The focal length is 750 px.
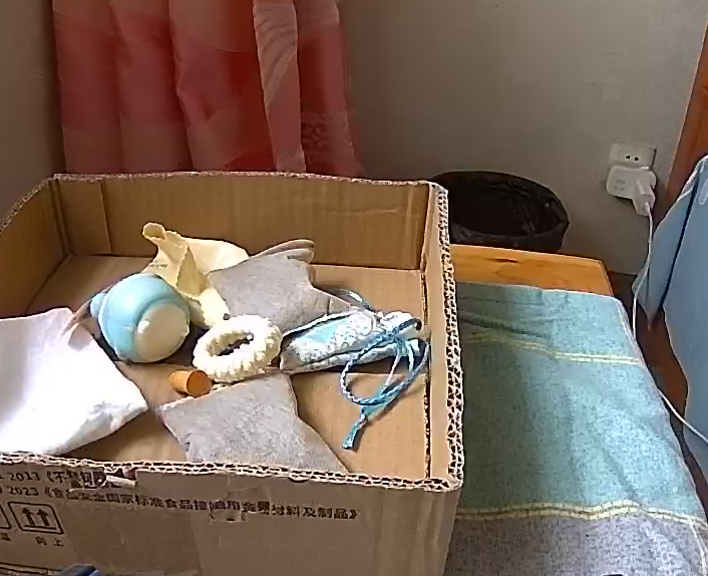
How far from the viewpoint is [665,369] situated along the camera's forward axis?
3.647 ft

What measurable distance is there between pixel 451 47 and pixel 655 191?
46.5cm

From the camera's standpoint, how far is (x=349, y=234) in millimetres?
478

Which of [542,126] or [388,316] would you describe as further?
[542,126]

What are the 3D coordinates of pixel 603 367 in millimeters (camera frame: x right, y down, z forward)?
(152, 46, 438)

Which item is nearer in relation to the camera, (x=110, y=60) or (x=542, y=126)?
(x=110, y=60)

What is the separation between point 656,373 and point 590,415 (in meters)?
0.838

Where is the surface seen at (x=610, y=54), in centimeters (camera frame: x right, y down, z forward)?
(44.2, -42.0, 121.7)

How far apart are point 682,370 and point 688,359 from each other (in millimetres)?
27

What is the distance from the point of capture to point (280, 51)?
894 mm

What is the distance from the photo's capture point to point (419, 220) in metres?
0.471

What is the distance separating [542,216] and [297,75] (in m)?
0.539

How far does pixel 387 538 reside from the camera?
26.7 cm

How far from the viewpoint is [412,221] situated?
0.473m

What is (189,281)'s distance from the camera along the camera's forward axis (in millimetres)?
450

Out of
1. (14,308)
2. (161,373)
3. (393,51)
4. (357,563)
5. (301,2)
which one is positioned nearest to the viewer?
(357,563)

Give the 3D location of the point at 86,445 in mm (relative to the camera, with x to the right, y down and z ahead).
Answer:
(-130, 73, 341)

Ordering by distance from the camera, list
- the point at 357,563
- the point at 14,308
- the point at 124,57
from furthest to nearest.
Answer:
the point at 124,57, the point at 14,308, the point at 357,563

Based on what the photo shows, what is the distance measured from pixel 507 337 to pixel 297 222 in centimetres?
15.0

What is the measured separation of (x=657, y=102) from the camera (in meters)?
1.254

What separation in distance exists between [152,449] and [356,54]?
3.351ft

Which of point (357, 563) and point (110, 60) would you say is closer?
point (357, 563)

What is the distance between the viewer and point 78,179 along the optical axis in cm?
45.9
